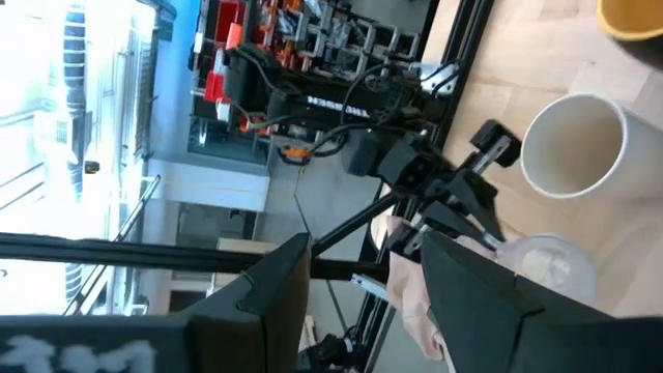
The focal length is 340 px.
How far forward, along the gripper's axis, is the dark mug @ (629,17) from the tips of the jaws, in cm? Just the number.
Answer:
16.8
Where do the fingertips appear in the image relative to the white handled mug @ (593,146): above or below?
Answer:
below
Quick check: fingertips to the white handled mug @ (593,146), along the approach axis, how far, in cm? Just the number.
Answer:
19.2
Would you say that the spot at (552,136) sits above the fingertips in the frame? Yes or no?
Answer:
yes
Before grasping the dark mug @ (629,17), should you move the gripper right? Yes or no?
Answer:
yes
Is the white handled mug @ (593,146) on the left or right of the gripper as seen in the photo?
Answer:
right
